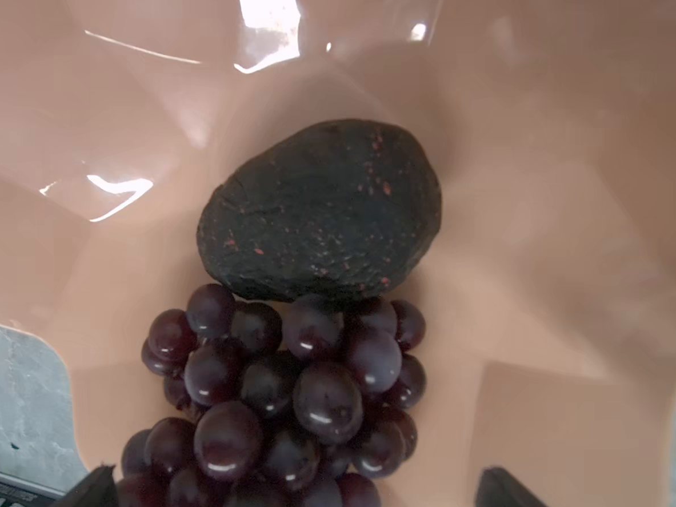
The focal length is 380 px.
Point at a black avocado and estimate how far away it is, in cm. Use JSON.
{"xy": [322, 218], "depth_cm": 10.9}
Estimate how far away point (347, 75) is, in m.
0.133
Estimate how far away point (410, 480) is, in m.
0.146
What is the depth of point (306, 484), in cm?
11.3
